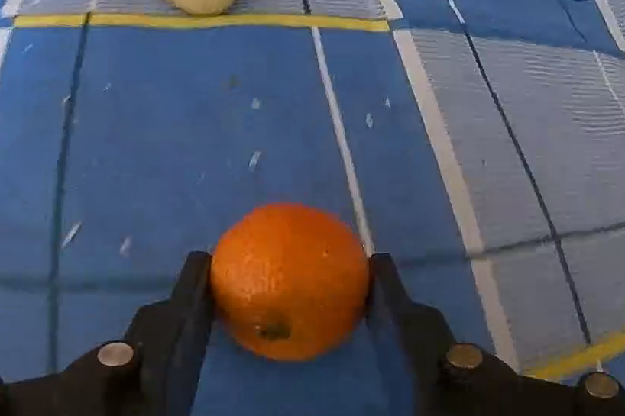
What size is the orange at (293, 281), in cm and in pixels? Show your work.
Real size ≈ 3.6 cm
Edges: (211, 281), (367, 281)
Size in pixels = 367 − 211 = 156 px
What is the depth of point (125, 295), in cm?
12.2
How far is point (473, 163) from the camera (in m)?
0.171
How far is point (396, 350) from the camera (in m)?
0.081
